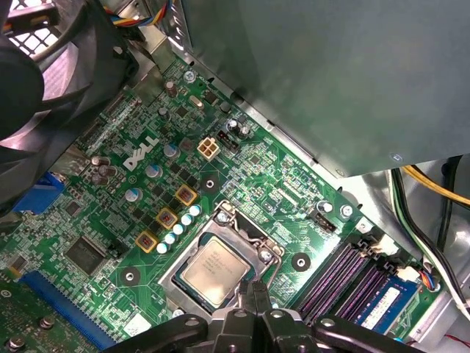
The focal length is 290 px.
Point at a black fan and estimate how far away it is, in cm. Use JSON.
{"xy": [54, 91], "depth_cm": 12.6}
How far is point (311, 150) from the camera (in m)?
0.188
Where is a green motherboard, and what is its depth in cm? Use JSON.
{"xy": [255, 173], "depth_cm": 18.6}
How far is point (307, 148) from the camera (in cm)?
19.1
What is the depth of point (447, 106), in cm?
8.0
